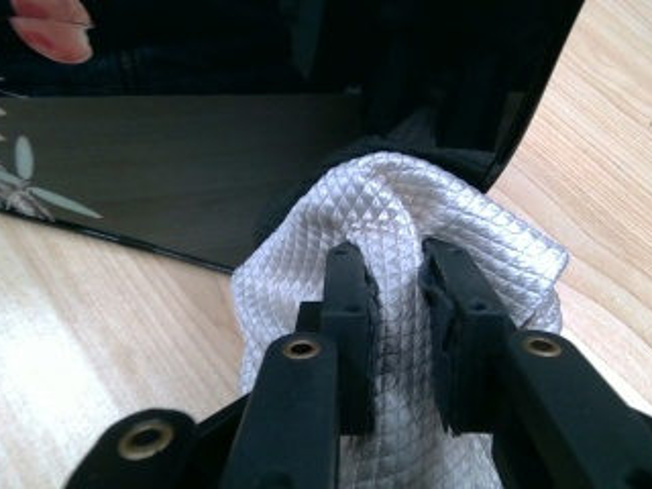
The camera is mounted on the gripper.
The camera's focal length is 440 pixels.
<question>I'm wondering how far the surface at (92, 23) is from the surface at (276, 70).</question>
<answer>Roughly 4 centimetres</answer>
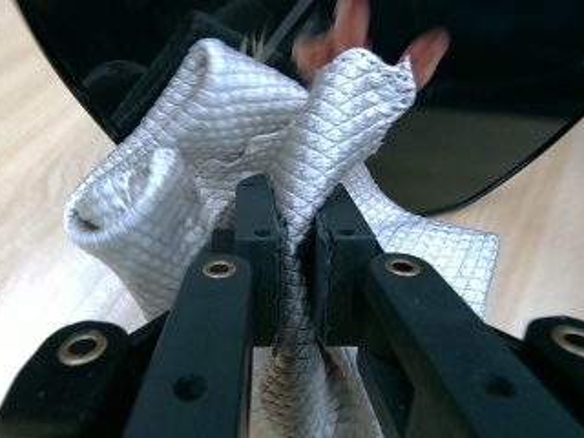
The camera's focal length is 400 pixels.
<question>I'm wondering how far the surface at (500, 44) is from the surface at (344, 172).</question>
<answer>Roughly 7 centimetres</answer>
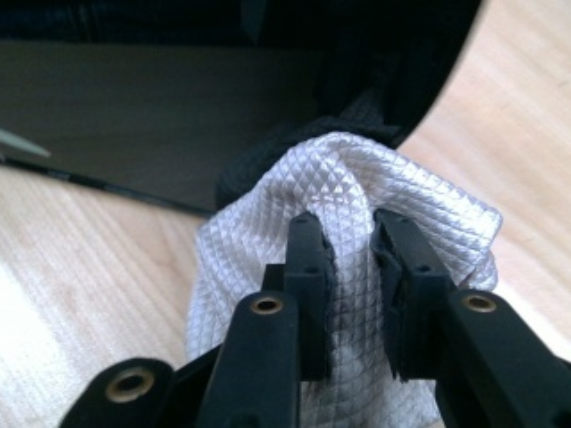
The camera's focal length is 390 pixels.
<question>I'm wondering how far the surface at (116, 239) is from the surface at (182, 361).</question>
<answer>Roughly 5 centimetres</answer>
